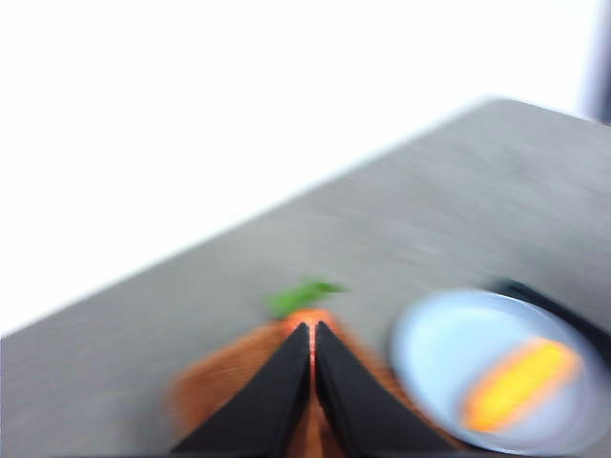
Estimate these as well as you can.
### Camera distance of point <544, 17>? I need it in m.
1.05

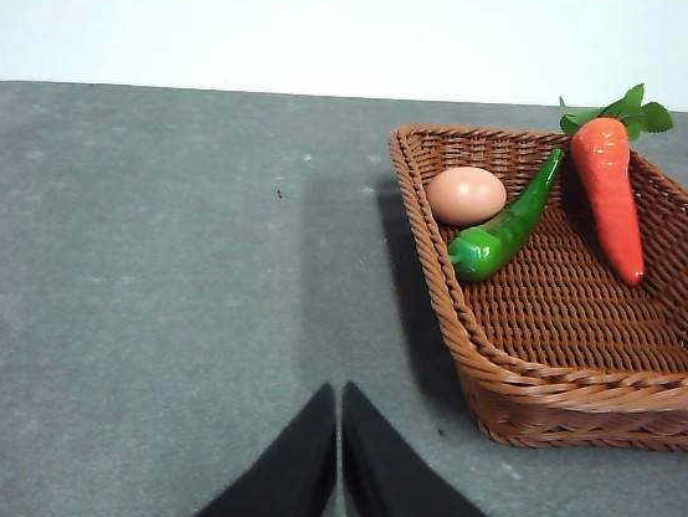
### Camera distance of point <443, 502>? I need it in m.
0.08

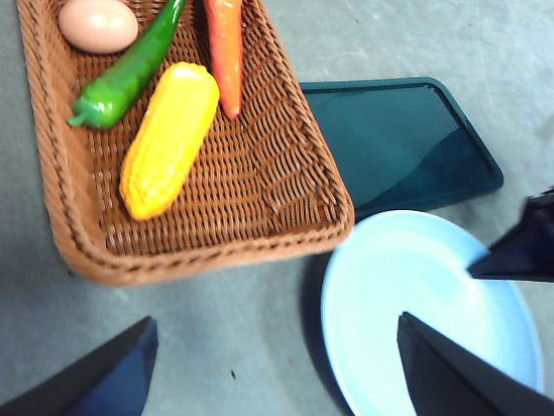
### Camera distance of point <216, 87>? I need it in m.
0.36

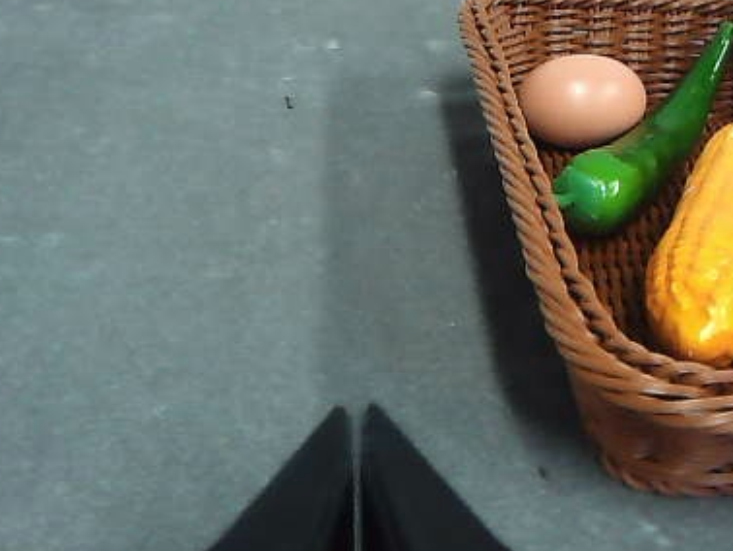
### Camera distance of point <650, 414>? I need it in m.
0.22

